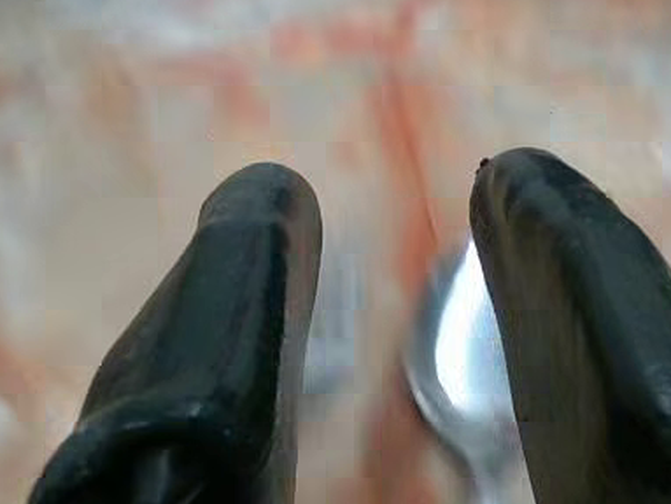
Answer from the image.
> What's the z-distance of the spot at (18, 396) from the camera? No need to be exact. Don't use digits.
Nineteen centimetres.
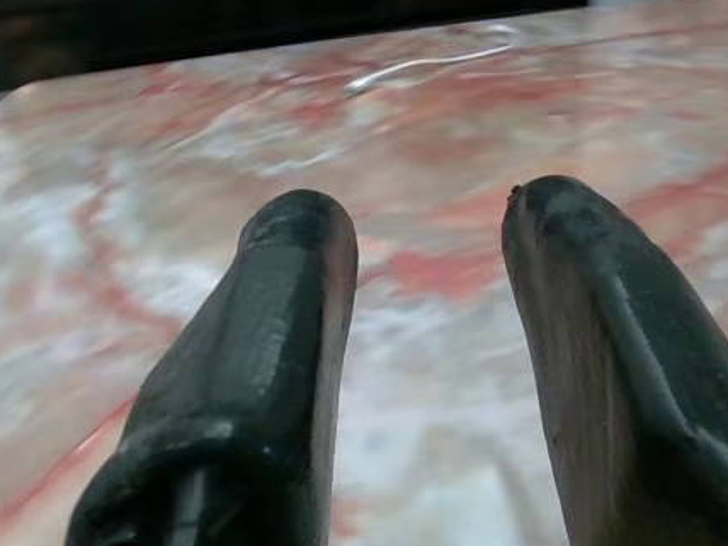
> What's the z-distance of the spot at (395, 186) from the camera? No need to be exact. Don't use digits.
Forty-five centimetres.
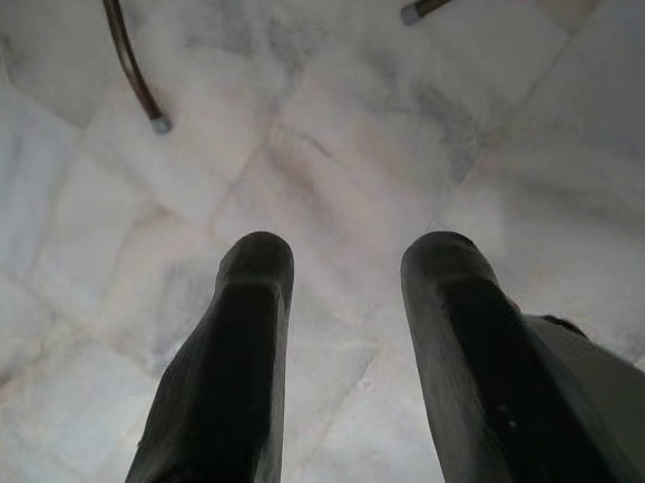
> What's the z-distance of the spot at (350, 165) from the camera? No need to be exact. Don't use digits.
Sixty-five centimetres.
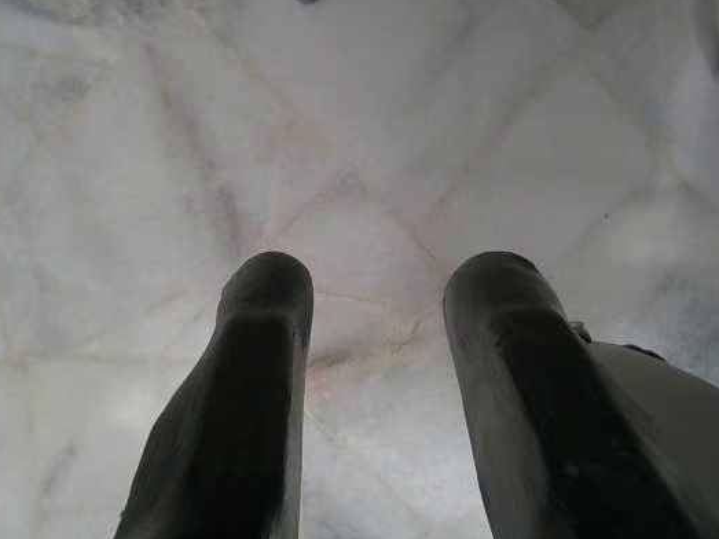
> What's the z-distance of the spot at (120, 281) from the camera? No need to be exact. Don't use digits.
Sixty-nine centimetres.
